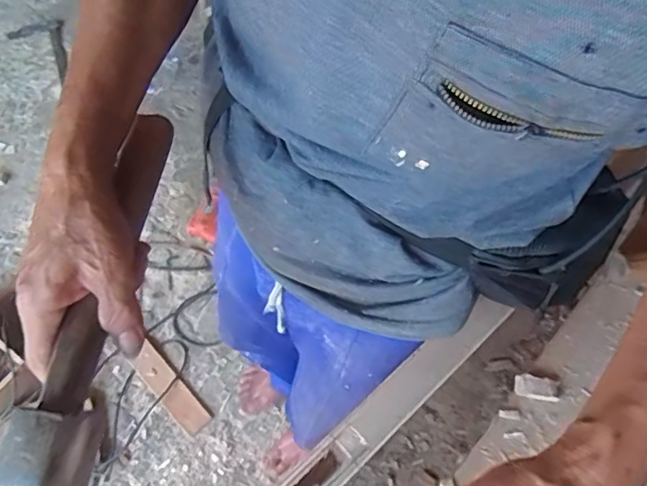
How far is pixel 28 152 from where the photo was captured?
153.4 centimetres

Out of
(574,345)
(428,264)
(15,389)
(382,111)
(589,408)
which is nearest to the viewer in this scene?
(382,111)

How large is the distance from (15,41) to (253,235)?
1.772 m

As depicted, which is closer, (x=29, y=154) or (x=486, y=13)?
(x=486, y=13)

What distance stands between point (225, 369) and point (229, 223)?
2.340 ft

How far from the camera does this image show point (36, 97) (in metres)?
1.667

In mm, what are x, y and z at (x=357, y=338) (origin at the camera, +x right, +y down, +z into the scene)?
(32, 91, 549)

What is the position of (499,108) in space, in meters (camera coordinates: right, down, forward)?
(0.074, -0.056, 0.239)

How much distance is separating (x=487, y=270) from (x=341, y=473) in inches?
7.77

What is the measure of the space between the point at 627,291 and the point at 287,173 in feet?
1.426

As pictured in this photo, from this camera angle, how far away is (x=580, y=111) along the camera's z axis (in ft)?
0.779

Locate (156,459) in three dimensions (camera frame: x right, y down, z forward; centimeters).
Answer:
(-33.9, 43.7, 115.8)

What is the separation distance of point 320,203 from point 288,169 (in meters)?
0.034

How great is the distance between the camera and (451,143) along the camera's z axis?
278 millimetres

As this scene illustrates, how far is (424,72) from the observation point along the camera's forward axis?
248 millimetres

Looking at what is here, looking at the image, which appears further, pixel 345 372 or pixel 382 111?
pixel 345 372

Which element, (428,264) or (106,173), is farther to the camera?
(428,264)

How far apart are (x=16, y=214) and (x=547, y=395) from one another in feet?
4.454

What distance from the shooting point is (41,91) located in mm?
1679

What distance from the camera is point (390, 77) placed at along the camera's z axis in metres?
0.266

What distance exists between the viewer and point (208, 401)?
123.1cm

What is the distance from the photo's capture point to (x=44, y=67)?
1.739 metres

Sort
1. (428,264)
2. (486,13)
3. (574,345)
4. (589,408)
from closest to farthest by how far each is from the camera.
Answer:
(486,13) < (589,408) < (428,264) < (574,345)
